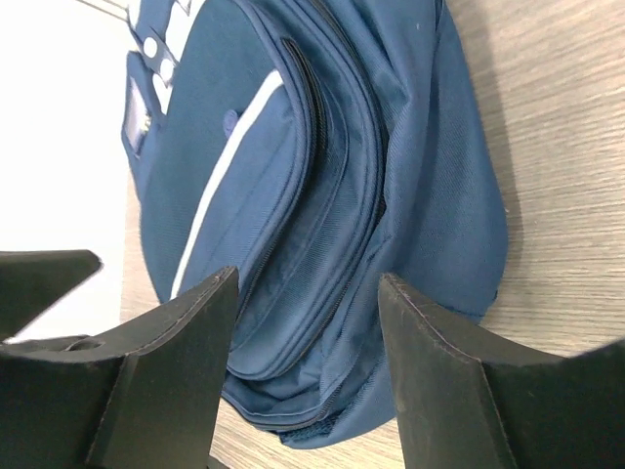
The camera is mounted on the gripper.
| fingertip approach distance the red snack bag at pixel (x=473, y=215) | not in this picture |
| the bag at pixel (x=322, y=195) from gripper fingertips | 5.8 centimetres |
